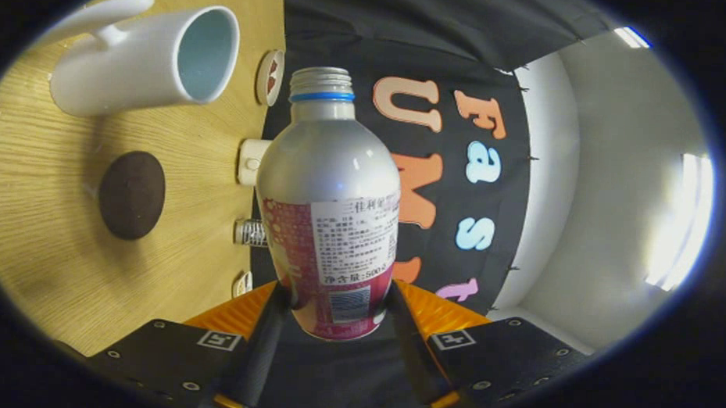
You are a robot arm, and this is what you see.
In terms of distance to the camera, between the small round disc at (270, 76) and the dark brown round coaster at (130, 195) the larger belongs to the small round disc.
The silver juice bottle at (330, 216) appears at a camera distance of 8.9 centimeters.
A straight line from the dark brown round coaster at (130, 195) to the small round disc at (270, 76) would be 51.6 centimeters long.
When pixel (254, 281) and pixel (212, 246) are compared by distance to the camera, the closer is pixel (212, 246).
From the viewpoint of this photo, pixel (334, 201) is 8.7 centimeters away.
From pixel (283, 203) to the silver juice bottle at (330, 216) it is 1.8 centimeters.
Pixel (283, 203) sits 8.9 centimeters from the camera.
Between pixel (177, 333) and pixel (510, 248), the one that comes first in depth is pixel (177, 333).
